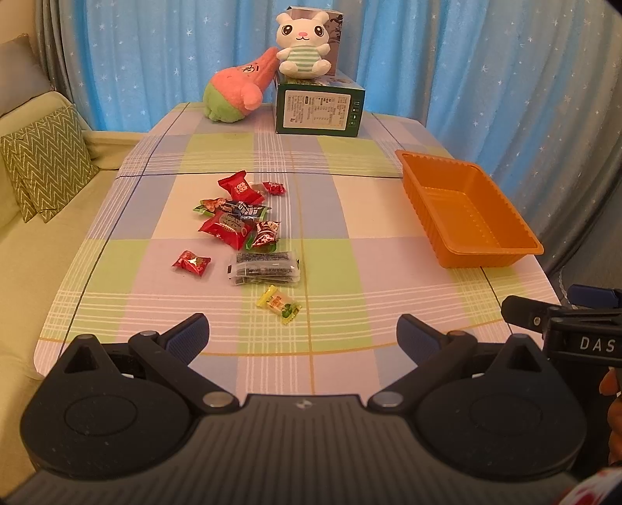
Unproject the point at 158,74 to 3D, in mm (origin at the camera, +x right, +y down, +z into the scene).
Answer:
(-595, -704, 929)

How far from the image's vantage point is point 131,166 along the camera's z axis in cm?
51.0

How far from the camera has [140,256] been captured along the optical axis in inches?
14.20

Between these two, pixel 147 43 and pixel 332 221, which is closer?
pixel 332 221

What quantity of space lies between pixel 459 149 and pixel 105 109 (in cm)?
158.0

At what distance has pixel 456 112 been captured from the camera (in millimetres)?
880

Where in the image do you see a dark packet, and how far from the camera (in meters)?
[264, 268], 0.344 meters

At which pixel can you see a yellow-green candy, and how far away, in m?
[279, 303], 0.325 m

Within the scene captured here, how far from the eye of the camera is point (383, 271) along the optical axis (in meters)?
0.390

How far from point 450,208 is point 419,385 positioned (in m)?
0.530

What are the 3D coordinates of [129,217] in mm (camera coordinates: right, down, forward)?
(-282, -47, 412)

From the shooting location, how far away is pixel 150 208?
17.02 inches

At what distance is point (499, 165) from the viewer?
3.186 feet

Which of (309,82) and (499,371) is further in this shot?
(309,82)

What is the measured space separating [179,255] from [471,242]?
471mm

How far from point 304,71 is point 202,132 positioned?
0.279 meters

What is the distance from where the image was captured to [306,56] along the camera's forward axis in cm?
55.5

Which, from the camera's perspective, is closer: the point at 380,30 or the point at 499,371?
the point at 499,371

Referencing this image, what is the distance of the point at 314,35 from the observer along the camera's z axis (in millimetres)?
533
